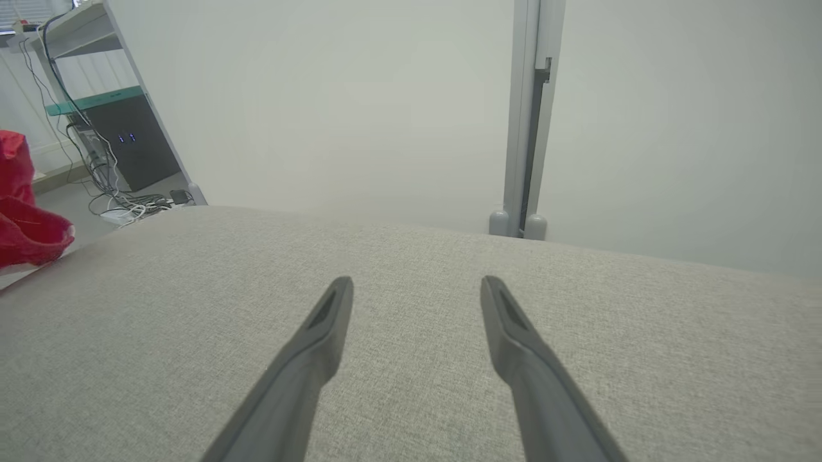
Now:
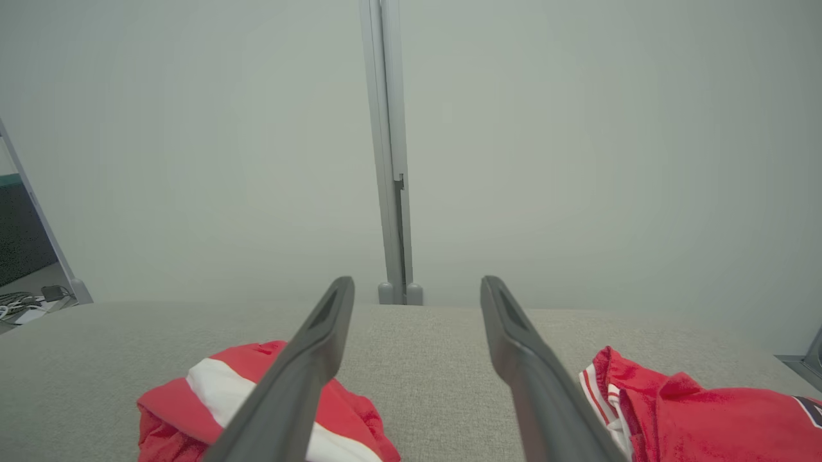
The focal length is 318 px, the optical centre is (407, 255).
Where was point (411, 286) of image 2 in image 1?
[532, 218]
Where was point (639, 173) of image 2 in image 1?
out of view
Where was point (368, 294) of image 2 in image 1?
[475, 223]
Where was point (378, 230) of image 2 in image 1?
[501, 141]
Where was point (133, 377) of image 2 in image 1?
[221, 293]
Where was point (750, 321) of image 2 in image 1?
out of view
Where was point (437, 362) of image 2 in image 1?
[635, 340]
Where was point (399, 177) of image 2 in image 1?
[545, 63]
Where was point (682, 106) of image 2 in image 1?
out of view
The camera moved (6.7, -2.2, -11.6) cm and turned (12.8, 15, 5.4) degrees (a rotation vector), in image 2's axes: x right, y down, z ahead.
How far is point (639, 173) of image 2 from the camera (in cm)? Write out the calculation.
Same point in image 1: out of view, so can't triangulate
Depth by eye ≈ 60.8 cm
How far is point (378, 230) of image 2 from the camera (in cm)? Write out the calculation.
Same point in image 1: (501, 141)
Lens distortion: small
Without the rotation = (501, 141) rotated by (-12.8, -15, -5.4) degrees = (406, 216)
Parallax in x = 406 − 378 = 28 px
Pixels from centre = 406 − 407 = -1 px
Depth = (focal length × move right − pixels from centre × move ahead) ÷ parallax = (318 × 6.7 − (-1) × (-11.6)) ÷ 28 = (2130.6 − 11.6) ÷ 28 = 2119 ÷ 28 = 75.7 cm
